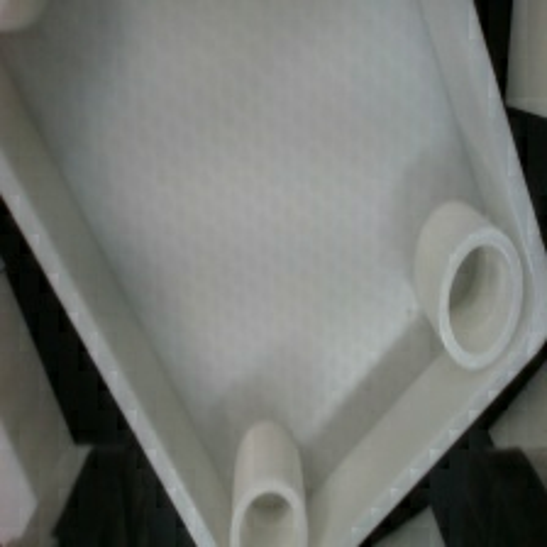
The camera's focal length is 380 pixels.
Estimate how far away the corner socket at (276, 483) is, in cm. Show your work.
Actual size ~ 3.3 cm
Edges: (235, 483), (304, 483)
Size in pixels = 304 - 235 = 69 px
Depth = focal length * actual size / size in pixels = 380 * 3.3 / 69 = 18.2 cm
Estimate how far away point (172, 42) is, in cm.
15.6
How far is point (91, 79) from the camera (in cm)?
15.7
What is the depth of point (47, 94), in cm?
15.7
